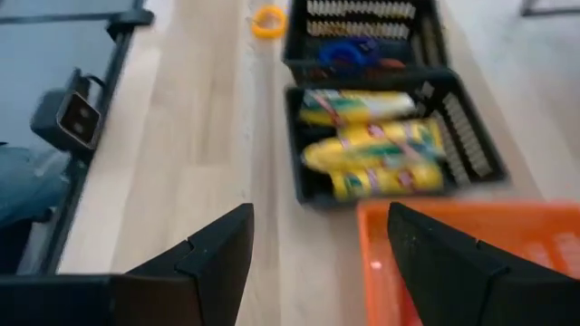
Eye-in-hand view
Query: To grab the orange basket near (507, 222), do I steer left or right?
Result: Right
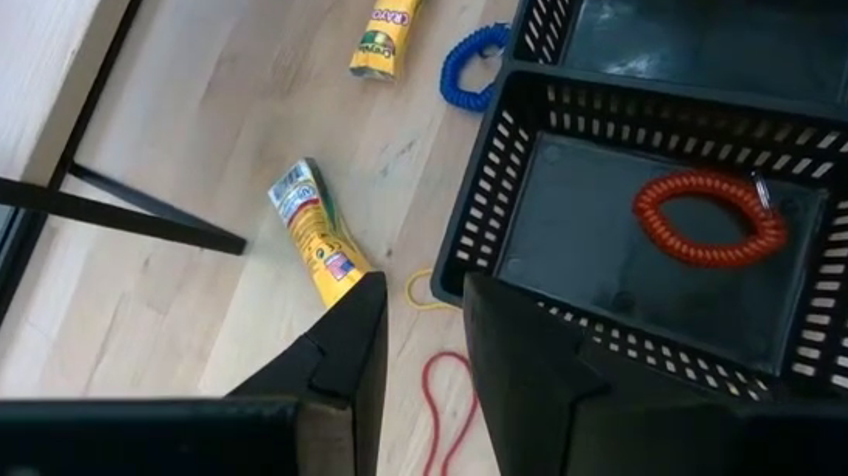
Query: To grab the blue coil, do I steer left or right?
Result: Right
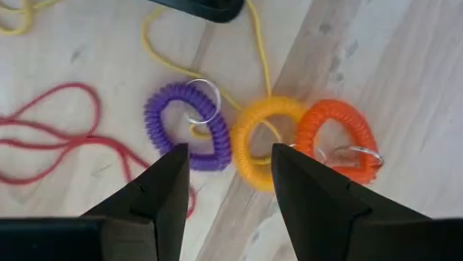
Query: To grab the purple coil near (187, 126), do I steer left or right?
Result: Left
